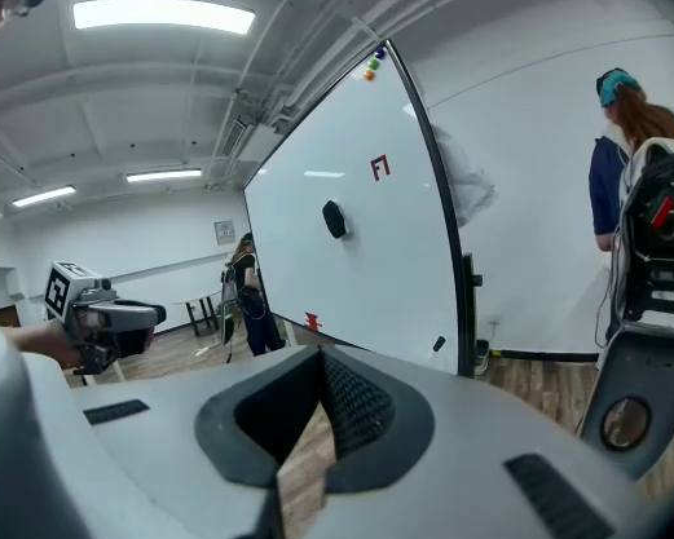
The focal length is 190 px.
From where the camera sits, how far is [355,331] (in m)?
0.702

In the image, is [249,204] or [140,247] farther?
[140,247]

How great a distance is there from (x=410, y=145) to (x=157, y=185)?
4.765m

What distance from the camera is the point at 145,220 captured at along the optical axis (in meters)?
2.906

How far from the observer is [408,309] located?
51.8 cm

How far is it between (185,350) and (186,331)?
907mm

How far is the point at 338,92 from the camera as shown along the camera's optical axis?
1.537 feet

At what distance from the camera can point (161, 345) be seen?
103.97 inches

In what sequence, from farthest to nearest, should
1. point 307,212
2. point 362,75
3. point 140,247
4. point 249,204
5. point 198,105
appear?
point 140,247, point 198,105, point 249,204, point 307,212, point 362,75

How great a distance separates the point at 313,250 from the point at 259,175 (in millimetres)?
612

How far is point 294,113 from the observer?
1.956 m

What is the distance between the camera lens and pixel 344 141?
0.517 meters

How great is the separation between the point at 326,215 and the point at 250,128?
2694mm

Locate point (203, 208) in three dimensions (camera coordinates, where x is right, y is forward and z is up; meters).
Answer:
(-3.049, 3.744, 1.368)

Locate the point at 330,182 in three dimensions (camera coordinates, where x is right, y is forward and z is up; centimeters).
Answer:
(-1.8, 60.5, 28.5)

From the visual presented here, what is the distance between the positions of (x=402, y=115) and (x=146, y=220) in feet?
16.068

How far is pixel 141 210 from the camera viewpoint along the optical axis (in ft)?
9.315

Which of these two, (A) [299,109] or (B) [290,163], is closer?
(B) [290,163]

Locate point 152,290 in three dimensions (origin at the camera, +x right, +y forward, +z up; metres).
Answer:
(-3.756, 3.009, -0.508)

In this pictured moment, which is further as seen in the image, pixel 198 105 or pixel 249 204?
pixel 198 105

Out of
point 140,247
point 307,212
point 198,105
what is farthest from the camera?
point 140,247

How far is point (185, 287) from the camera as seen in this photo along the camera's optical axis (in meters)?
3.474

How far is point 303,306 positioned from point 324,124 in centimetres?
78.6
